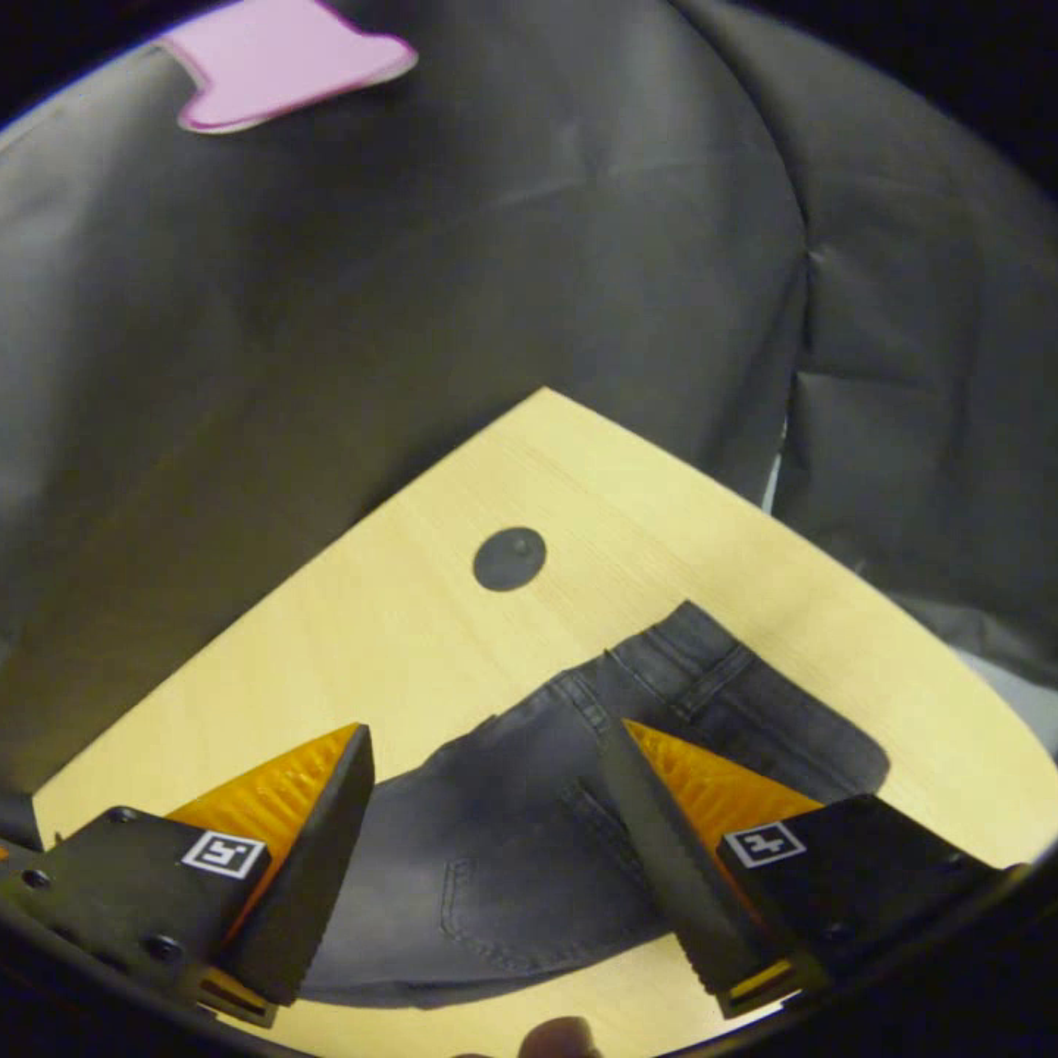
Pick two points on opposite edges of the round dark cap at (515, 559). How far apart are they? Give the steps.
True span ≈ 5.4 cm
Endpoints: (473, 559), (545, 559)
Span in pixels = 545 - 473 = 72 px
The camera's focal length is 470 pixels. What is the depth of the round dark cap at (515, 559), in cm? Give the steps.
Depth = focal length × true span / span in pixels = 470 × 5.4 / 72 = 35.2 cm
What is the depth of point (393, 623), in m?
0.34
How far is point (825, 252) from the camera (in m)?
0.37
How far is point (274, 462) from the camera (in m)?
0.37
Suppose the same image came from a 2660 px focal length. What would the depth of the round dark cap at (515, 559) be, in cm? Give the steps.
Depth = focal length × true span / span in pixels = 2660 × 5.4 / 72 = 199.5 cm
